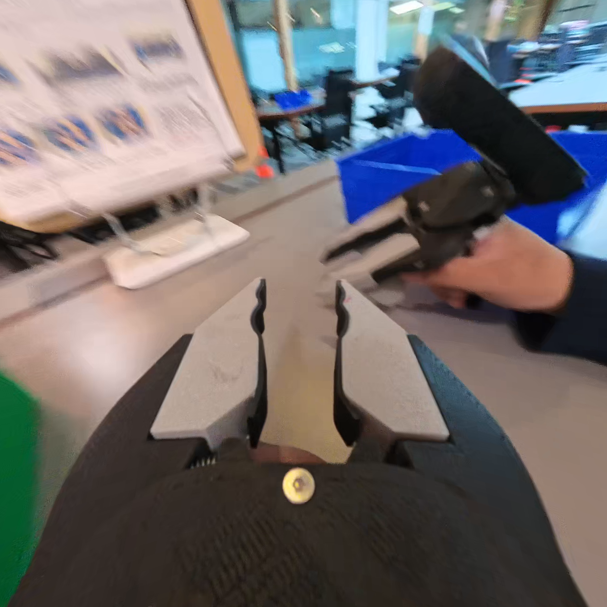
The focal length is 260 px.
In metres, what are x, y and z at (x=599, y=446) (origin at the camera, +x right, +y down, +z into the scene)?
(0.189, 0.091, 0.168)

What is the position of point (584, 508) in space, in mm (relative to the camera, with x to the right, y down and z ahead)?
(157, 115, 147)

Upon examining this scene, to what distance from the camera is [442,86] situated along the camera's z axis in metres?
0.13

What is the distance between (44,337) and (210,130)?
35.4 centimetres

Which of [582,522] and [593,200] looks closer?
[582,522]

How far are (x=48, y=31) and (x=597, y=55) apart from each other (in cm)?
589.5

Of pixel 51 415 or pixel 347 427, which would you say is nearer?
pixel 347 427

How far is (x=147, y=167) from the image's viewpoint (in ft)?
1.07

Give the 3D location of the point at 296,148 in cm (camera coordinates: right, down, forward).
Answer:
(-15.1, -298.7, 498.0)

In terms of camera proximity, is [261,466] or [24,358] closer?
[261,466]

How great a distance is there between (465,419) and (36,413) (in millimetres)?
348

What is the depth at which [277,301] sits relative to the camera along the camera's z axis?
0.33 meters

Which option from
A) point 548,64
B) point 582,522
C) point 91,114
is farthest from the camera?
point 548,64

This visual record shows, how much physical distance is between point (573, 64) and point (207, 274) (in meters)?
4.88

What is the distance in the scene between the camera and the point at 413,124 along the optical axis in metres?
4.23

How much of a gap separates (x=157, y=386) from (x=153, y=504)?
3.3 centimetres

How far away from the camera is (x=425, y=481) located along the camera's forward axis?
0.05m

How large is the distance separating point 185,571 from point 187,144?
421 millimetres

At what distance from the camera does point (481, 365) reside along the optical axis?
222 mm

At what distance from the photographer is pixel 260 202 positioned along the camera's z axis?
2.030 feet

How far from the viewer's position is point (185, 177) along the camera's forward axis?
34.8 cm

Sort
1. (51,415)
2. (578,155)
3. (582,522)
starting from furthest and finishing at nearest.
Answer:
(578,155), (51,415), (582,522)

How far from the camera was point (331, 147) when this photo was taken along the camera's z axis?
2.90m
